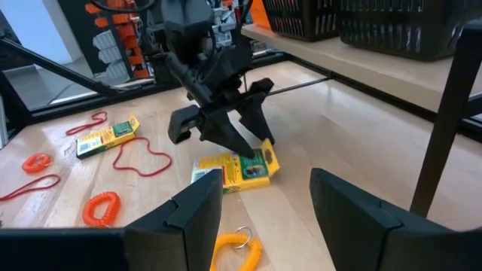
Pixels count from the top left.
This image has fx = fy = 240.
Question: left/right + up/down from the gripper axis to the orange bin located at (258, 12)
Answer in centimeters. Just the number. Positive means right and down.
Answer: [1.4, -10.5]

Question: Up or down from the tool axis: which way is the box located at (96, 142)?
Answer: down

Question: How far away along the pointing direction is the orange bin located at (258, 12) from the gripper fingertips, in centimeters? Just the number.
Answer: 33.0

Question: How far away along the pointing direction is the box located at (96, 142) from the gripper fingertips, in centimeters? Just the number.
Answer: 31.3

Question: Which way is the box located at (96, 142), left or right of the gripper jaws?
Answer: left

